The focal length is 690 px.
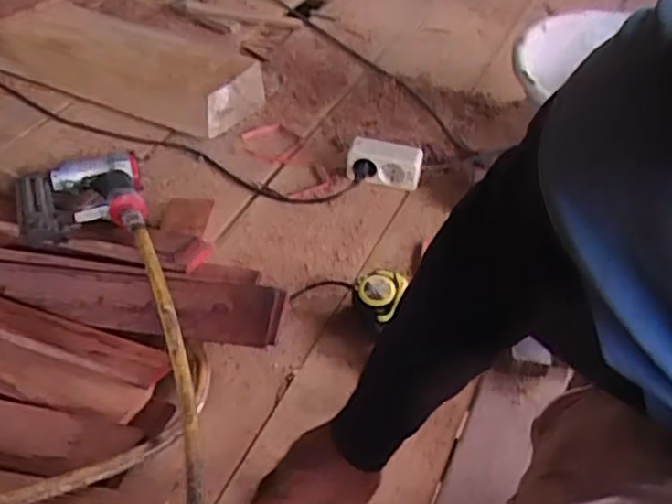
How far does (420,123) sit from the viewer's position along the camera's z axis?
1.198 meters

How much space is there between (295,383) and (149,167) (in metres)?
0.422

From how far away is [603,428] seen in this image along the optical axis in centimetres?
32.3

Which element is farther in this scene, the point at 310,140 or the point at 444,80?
the point at 444,80

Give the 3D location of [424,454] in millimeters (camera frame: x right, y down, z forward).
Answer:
(93, 212, 723)

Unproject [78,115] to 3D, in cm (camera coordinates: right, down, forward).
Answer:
(-42.4, -22.4, 115.8)

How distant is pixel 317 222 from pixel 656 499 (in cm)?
79.2

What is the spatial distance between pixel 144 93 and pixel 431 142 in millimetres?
472

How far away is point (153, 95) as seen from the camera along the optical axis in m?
1.132

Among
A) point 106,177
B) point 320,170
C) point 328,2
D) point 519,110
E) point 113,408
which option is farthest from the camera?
point 328,2

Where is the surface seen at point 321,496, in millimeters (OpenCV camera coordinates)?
(-13, 211, 600)

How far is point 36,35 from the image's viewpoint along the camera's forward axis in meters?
1.201

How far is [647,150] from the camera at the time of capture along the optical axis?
22.1 cm

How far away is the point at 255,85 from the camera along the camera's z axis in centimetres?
116.6

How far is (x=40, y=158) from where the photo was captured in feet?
3.492

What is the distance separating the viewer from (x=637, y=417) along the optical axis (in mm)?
308

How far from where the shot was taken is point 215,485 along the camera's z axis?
0.701 m

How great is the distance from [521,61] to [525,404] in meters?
0.496

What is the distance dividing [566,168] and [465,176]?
0.840m

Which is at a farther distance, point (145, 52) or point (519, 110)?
point (519, 110)

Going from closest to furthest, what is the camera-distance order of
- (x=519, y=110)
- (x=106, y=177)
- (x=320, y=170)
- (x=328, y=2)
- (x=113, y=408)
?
(x=113, y=408)
(x=106, y=177)
(x=320, y=170)
(x=519, y=110)
(x=328, y=2)

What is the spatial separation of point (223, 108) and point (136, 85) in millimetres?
156

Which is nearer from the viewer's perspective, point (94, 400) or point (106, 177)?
point (94, 400)
